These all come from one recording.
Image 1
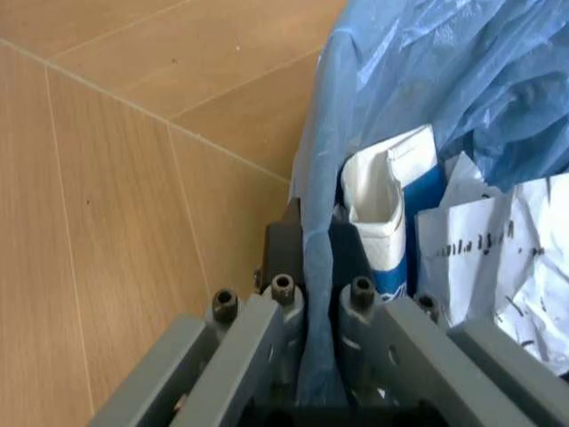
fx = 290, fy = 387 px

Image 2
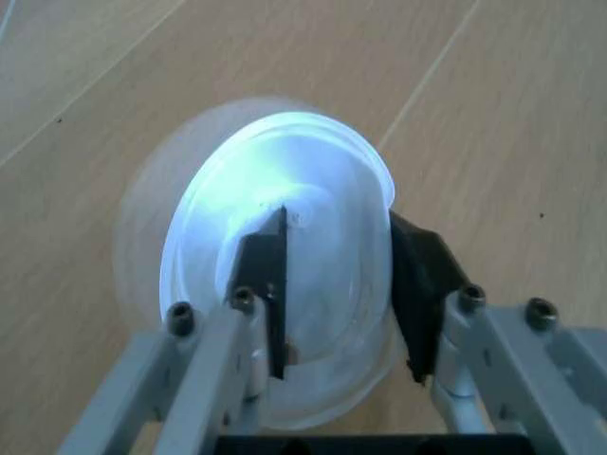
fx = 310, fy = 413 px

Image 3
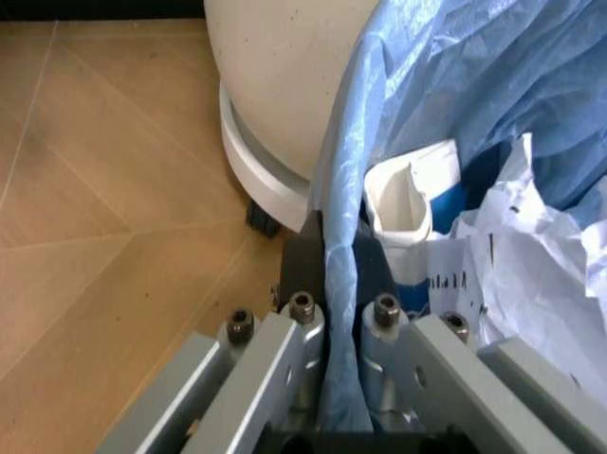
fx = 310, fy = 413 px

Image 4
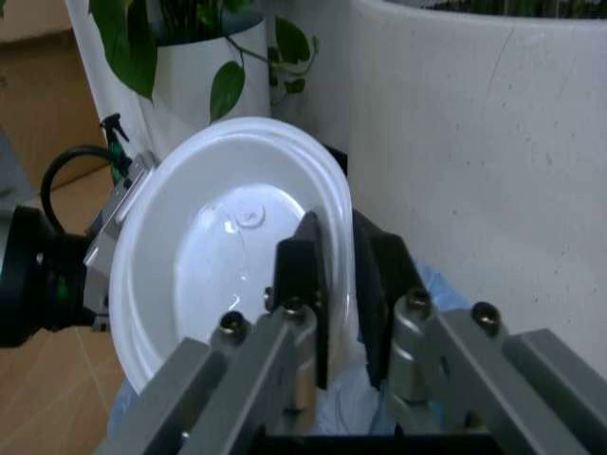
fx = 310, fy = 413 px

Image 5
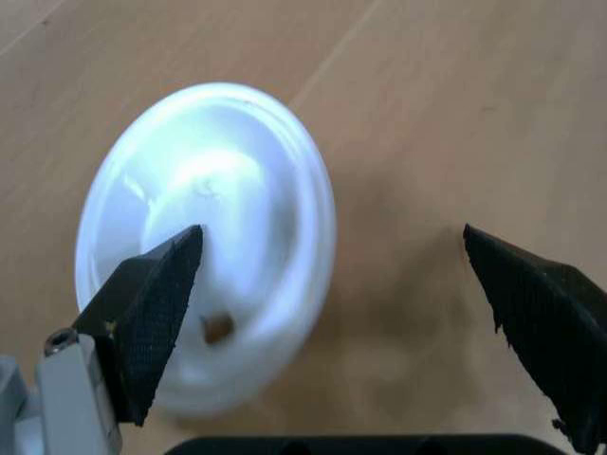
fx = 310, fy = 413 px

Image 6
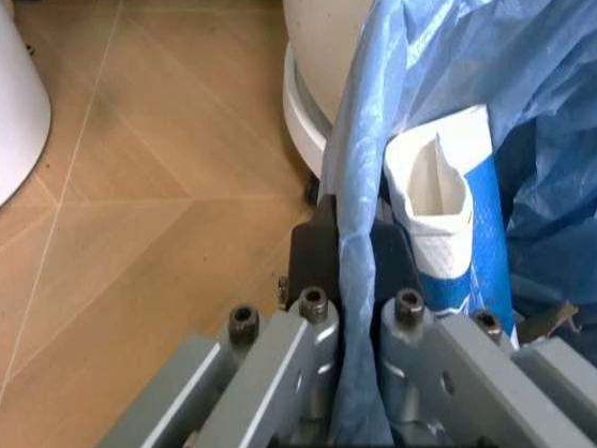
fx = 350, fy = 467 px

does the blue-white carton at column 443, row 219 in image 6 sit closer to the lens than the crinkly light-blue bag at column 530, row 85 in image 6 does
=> Yes.
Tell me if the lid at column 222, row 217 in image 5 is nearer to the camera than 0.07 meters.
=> No.
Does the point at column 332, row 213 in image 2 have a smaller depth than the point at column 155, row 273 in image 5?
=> No.
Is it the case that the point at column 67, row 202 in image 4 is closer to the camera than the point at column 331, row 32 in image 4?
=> No.
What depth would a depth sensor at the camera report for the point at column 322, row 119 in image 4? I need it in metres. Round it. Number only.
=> 1.11
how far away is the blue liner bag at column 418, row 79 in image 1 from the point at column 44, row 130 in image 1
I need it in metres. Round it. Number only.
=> 0.44
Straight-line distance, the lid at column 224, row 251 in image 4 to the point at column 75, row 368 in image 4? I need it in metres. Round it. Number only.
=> 0.74
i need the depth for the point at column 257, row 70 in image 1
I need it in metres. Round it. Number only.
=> 0.39
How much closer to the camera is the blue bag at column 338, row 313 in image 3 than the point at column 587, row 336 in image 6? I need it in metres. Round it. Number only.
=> 0.11
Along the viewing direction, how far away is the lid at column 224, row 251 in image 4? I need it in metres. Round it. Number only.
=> 0.16
